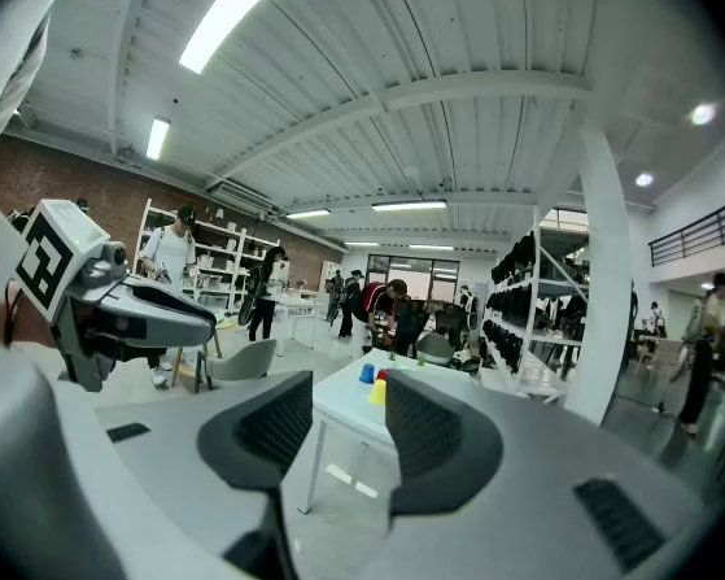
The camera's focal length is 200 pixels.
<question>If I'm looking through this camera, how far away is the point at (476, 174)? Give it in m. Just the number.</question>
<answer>2.19</answer>
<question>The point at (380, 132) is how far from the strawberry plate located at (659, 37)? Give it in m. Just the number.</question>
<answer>not in the image</answer>
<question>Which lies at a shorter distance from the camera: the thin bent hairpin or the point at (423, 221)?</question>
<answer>no thin bent hairpin in view</answer>
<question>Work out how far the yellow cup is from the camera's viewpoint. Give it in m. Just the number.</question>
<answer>0.70</answer>
